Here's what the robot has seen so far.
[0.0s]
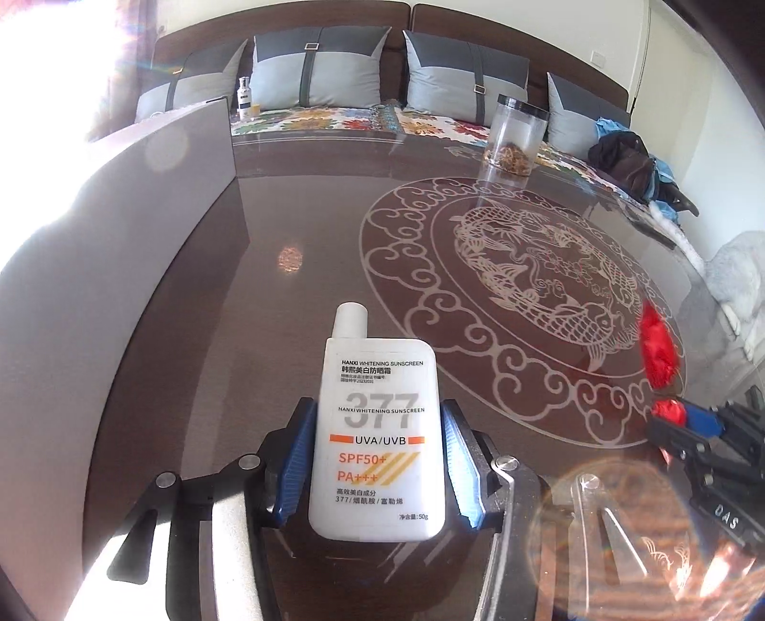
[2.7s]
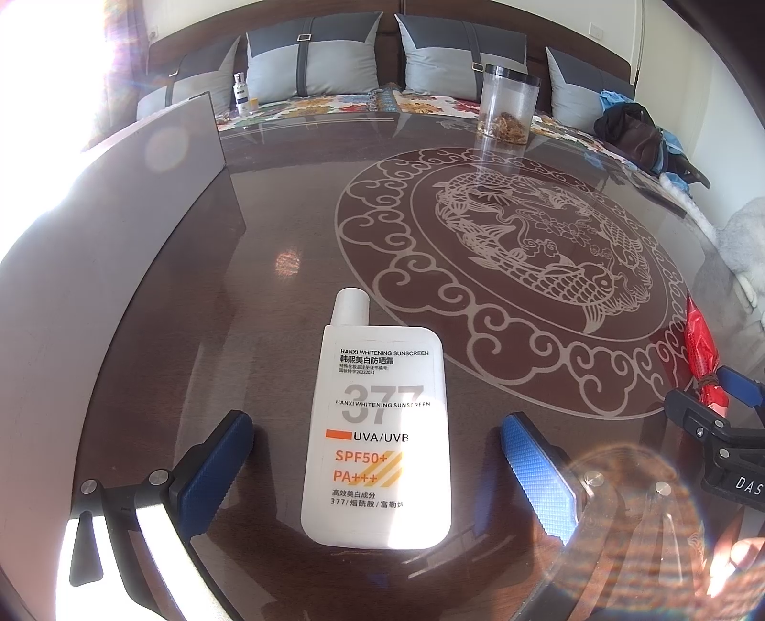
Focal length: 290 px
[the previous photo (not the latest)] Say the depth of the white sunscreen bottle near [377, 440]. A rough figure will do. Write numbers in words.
Ten centimetres
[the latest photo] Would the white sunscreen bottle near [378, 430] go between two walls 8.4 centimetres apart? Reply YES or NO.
YES
